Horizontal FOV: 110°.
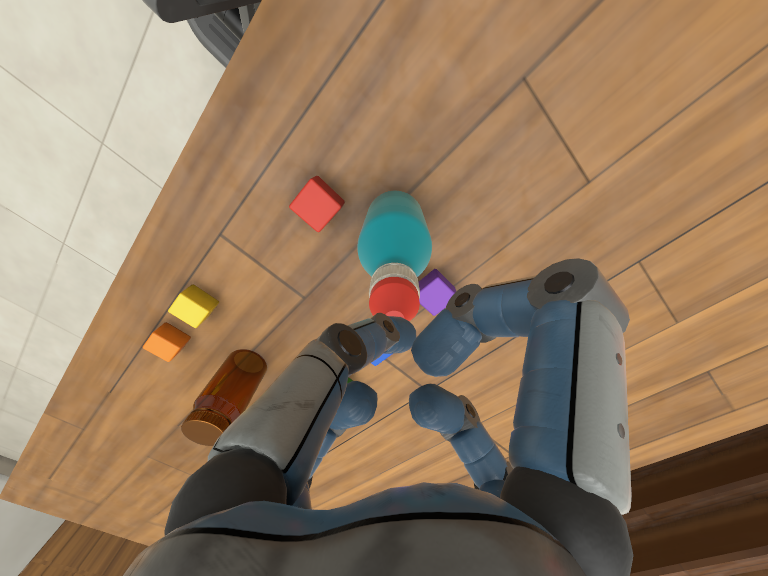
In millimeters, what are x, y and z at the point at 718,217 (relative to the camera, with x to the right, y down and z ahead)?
(406, -86, 330)

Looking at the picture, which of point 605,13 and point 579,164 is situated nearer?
point 605,13

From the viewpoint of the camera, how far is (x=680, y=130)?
0.288 metres

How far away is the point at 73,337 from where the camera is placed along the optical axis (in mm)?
1617

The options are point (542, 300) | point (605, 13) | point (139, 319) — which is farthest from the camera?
point (139, 319)

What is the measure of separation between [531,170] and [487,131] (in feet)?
0.226

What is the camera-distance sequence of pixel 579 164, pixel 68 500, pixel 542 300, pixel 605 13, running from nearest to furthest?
1. pixel 542 300
2. pixel 605 13
3. pixel 579 164
4. pixel 68 500

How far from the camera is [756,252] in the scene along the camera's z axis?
0.350 m

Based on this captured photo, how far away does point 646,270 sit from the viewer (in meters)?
0.367

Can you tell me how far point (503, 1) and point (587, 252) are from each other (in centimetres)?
28.8

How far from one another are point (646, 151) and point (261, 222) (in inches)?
17.92

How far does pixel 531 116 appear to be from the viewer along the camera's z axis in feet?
0.940

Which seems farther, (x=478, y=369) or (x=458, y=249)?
(x=478, y=369)

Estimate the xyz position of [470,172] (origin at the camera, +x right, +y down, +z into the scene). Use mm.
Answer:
(100, -134, 315)

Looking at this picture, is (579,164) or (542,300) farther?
(579,164)

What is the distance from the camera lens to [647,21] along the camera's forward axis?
0.248m

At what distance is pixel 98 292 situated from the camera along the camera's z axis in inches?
57.09

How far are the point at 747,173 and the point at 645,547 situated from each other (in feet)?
5.875

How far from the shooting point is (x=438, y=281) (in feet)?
1.159

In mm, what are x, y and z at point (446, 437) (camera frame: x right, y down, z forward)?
(25, 59, 108)

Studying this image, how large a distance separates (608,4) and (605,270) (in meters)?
0.281

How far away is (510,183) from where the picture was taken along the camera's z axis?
0.320m

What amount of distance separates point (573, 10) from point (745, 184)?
11.16 inches
